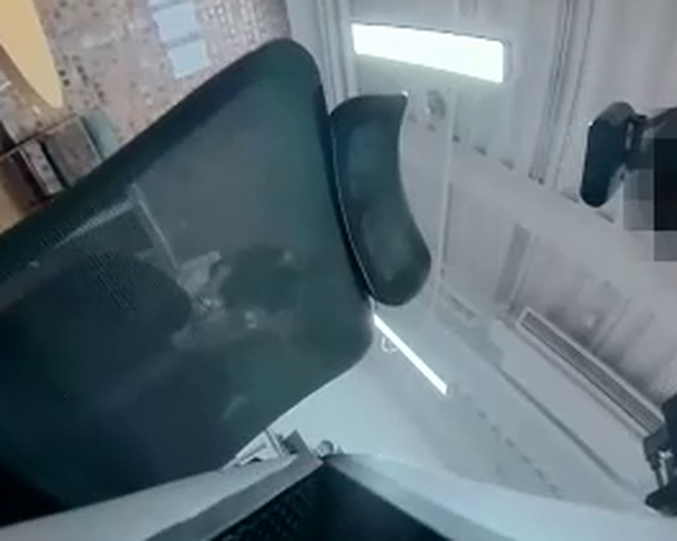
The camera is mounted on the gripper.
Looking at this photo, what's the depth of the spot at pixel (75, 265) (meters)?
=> 0.301 meters.
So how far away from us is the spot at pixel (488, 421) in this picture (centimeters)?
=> 365.0 centimeters.
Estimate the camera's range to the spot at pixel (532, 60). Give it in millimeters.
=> 1813 millimeters.
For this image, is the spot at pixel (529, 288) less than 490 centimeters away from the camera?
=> Yes.
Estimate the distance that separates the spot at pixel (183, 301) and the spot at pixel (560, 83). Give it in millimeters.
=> 2153 millimeters.
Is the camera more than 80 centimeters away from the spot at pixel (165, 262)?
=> No.
